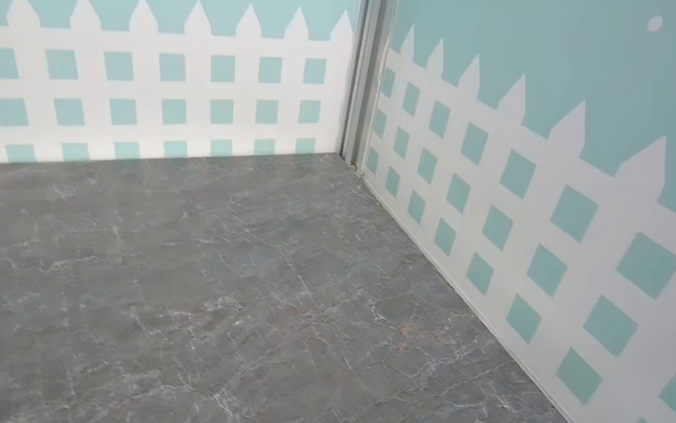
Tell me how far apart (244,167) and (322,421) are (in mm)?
333

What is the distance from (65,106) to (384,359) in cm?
44.0

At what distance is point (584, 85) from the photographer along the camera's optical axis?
347mm

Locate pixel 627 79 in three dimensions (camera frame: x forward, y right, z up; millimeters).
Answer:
(320, 180, 77)

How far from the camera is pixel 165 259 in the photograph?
367mm

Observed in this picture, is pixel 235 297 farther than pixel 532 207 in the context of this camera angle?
No

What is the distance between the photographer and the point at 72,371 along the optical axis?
0.259 metres

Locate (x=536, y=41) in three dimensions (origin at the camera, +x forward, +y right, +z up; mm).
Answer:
(382, 150, 122)

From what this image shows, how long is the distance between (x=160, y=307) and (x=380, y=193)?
36.4 cm

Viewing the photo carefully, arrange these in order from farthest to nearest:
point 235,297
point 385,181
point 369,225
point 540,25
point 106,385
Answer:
point 385,181
point 369,225
point 540,25
point 235,297
point 106,385

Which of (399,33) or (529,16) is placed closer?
(529,16)

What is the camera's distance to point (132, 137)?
0.537 meters

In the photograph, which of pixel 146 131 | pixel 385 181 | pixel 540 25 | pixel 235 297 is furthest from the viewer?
pixel 385 181

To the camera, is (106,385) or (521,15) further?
(521,15)

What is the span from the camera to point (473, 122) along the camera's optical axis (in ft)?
1.474

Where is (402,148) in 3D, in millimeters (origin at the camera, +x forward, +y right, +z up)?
(563, 73, 69)

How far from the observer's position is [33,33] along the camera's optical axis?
17.66 inches

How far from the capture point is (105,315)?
0.302 m

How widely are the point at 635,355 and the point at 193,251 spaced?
0.334 meters

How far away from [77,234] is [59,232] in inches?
0.63

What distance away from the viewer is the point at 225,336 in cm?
30.9

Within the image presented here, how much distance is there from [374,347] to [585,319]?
0.156m

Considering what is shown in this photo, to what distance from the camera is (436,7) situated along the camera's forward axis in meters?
0.491
